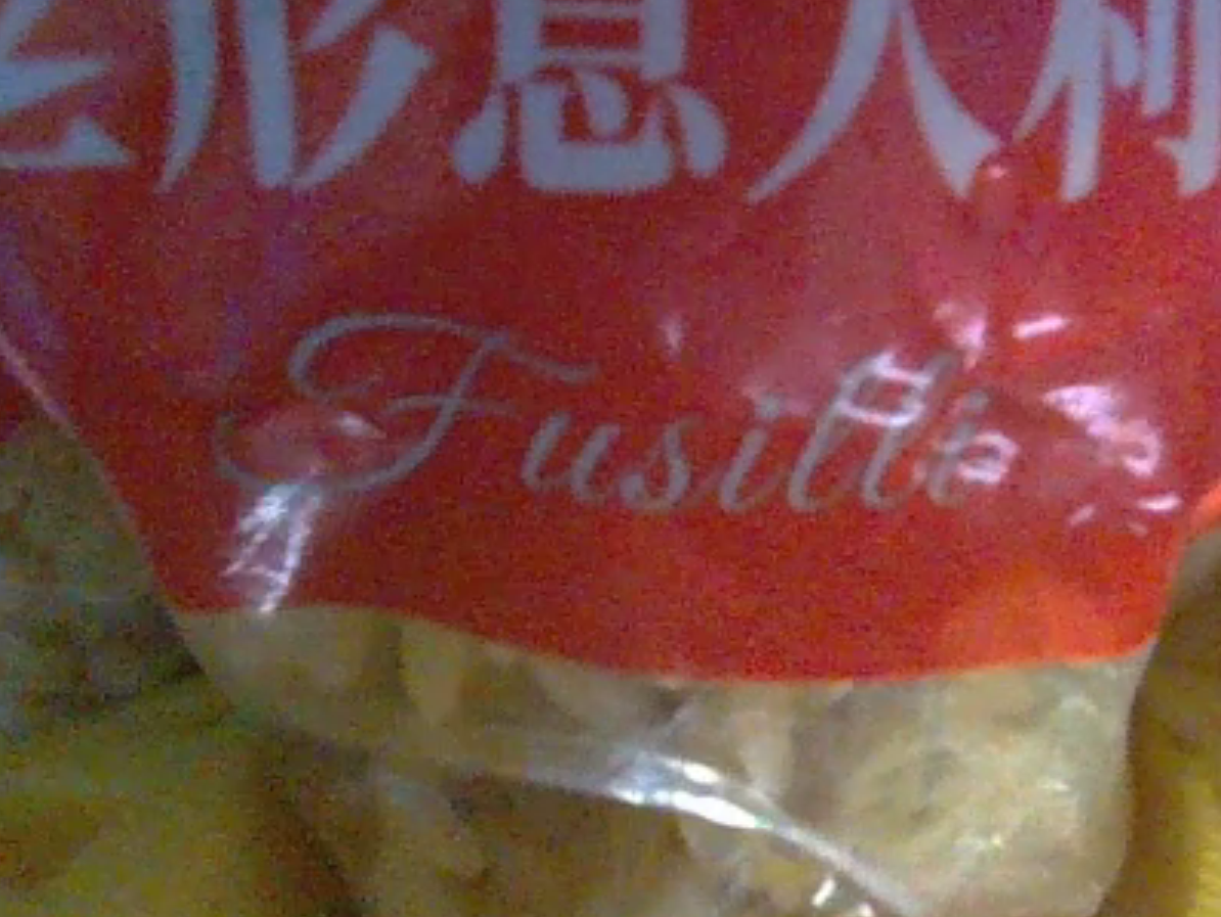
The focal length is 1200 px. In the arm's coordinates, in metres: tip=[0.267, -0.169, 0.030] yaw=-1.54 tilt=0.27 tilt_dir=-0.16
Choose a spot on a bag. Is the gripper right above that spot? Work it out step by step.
Bag: pixel (707, 167)
Where the gripper would land: (721, 725)
Offset right in the image: about -0.003 m
Offset up in the image: about 0.047 m
Image right, in the arm's axes = (cos(yaw), sin(yaw)) = (cos(-1.54), sin(-1.54)) = (0.031, -1.000)
Image up, in the arm's axes = (-sin(yaw), cos(yaw)) = (1.000, 0.031)
Move = offset right * image right + offset up * image up = -0.003 * (0.031, -1.000) + 0.047 * (1.000, 0.031) = (0.047, 0.004) m
Goal = tip + move = (0.267, -0.169) + (0.047, 0.004) = (0.314, -0.165) m
Distance to move = sqrt(0.047^2 + 0.004^2) = 0.047 m
Lined up (within 0.02 m)? 0.047 >= 0.02, so no
